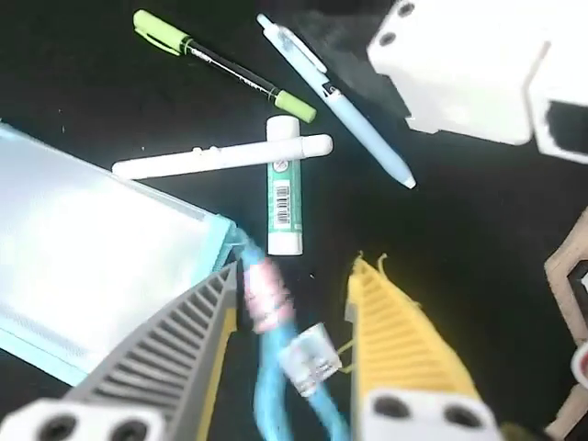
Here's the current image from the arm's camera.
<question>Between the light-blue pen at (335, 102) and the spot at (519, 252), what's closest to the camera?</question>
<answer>spot at (519, 252)</answer>
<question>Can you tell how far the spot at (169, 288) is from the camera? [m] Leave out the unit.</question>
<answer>0.286</answer>
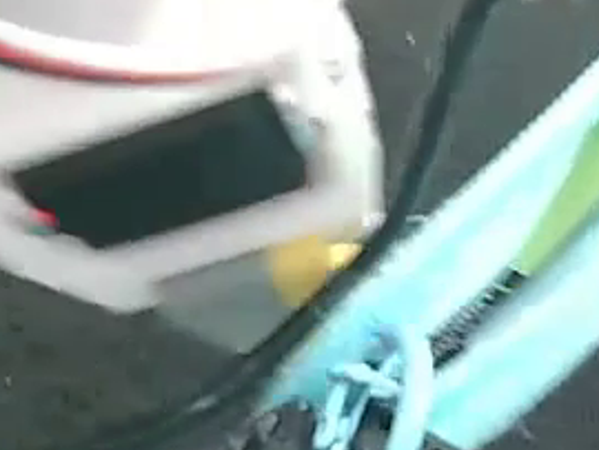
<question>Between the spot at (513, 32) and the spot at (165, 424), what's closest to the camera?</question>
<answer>spot at (165, 424)</answer>
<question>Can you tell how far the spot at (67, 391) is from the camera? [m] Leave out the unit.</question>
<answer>0.314</answer>
